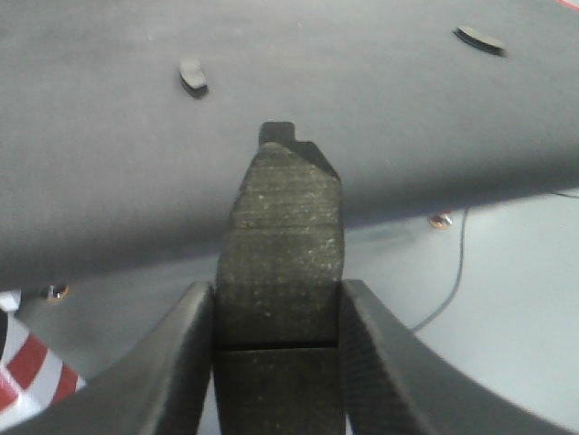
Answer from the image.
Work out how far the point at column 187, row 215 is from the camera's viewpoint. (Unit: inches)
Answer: 18.9
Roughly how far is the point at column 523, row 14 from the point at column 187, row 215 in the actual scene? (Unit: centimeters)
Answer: 83.0
